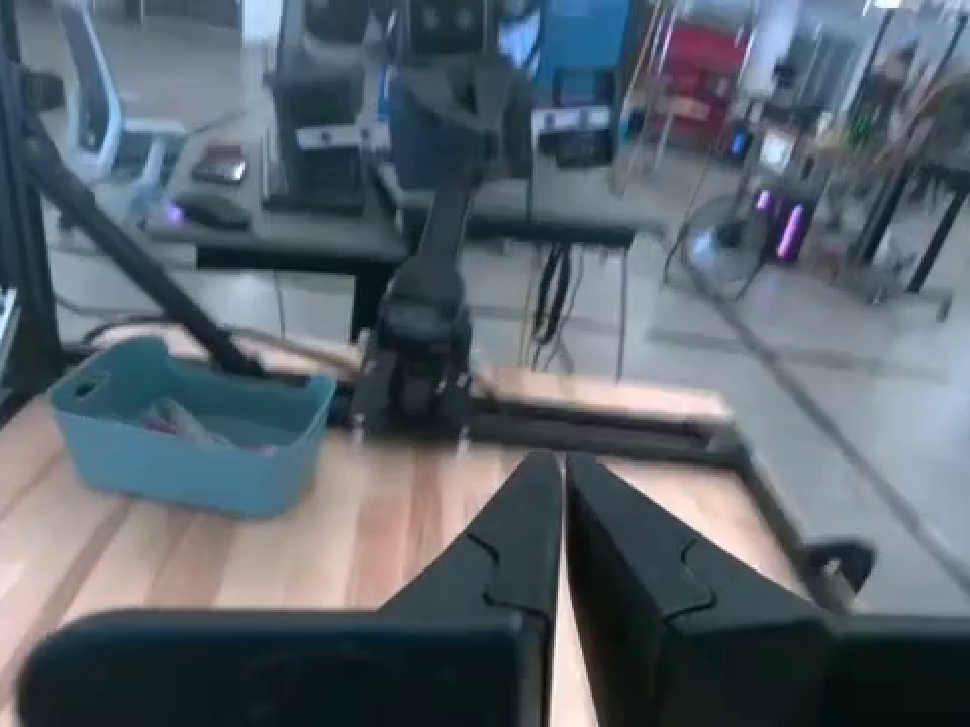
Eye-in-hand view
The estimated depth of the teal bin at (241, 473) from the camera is 51.7 centimeters.
